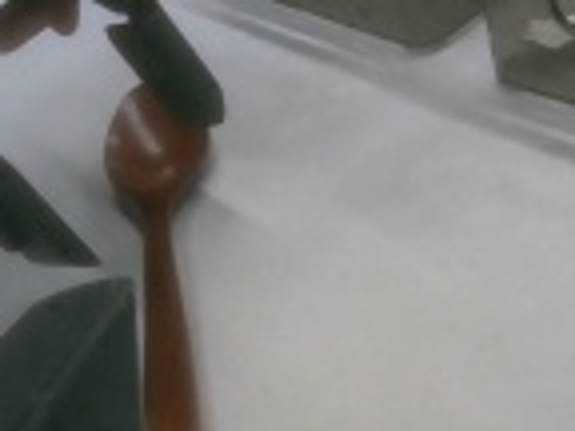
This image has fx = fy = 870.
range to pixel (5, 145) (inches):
15.1
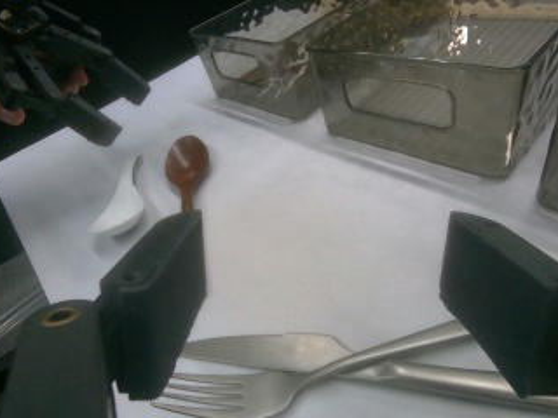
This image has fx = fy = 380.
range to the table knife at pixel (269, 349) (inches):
7.7
